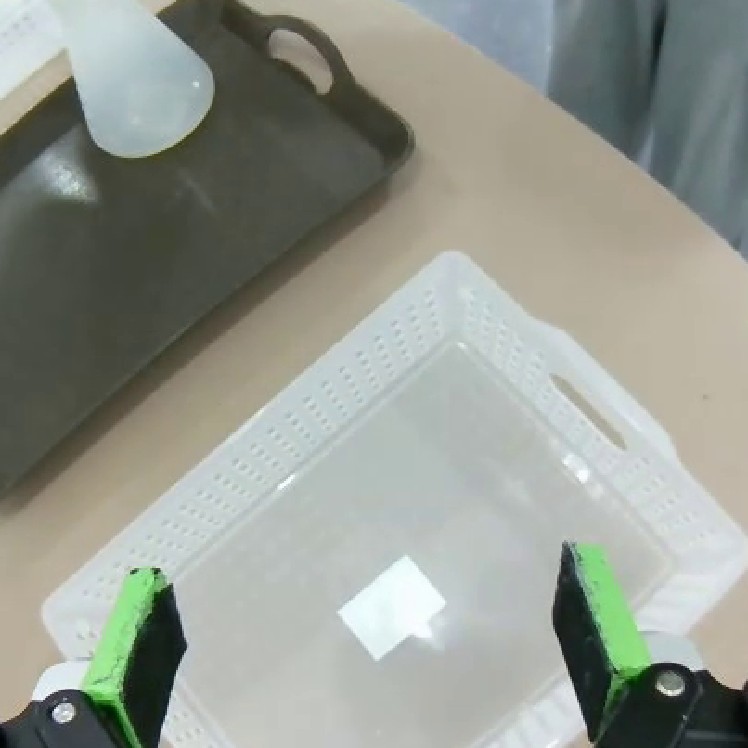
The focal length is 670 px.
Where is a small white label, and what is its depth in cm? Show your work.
Position in the image: (394, 611)
Edges: (359, 640), (429, 582)
Size in the image = sqrt((429 - 359)**2 + (640 - 582)**2) = 91 px
True size ~ 5.1 cm
Depth = focal length * true size / size in the image = 670 * 5.1 / 91 = 37.5 cm
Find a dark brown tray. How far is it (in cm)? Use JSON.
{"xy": [64, 262], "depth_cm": 46.3}
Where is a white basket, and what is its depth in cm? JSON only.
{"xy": [451, 355], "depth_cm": 39.7}
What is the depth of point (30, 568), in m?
0.41
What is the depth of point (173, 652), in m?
0.13
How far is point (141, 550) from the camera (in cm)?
34.1
